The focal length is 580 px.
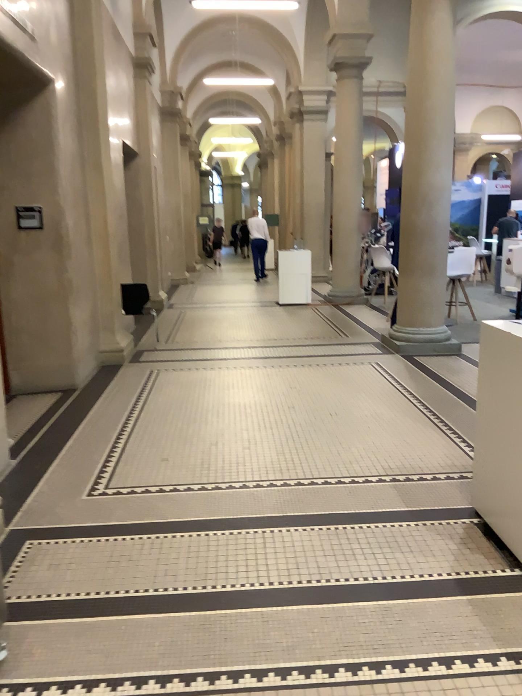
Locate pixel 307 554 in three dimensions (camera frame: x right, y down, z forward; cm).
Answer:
(21, 96, 259)

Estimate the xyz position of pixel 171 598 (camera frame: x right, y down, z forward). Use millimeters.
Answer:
(-354, 1030, 2309)

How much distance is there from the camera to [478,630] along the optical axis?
210 cm

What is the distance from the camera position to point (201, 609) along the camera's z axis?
2246 millimetres

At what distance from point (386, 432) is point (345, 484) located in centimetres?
86

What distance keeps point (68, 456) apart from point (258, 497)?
135 cm

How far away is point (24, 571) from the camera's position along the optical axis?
2504 millimetres

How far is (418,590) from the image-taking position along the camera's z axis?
2309mm

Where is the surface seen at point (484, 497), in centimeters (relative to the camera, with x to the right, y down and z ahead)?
(109, 76, 281)

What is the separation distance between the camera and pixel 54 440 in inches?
157

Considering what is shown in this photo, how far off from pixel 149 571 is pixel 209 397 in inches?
95.6

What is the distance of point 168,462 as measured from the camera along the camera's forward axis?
361 cm

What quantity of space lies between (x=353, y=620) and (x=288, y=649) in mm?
288

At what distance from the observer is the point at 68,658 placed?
6.57 feet

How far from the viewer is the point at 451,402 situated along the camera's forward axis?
14.7 feet

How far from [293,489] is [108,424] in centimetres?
168

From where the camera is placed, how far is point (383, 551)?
8.54 ft
